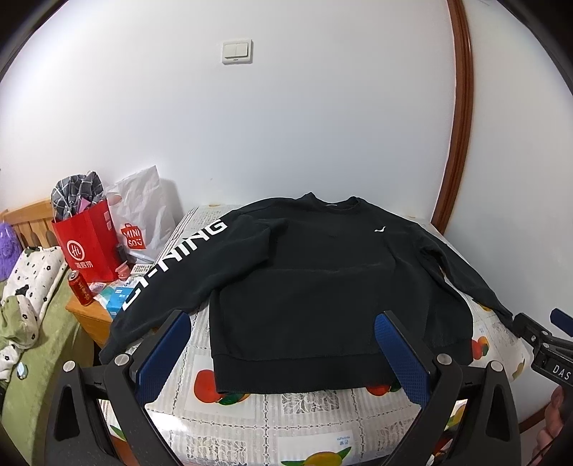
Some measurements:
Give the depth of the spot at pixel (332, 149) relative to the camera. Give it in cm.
62.7 cm, roughly.
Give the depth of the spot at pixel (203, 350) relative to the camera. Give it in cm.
28.9 cm, roughly.
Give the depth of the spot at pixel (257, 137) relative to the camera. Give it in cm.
60.5 cm, roughly.
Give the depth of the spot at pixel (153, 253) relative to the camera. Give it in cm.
64.7 cm, roughly.
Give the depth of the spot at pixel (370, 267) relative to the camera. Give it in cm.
43.8 cm, roughly.
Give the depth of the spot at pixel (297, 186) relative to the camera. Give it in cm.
69.2 cm, roughly.
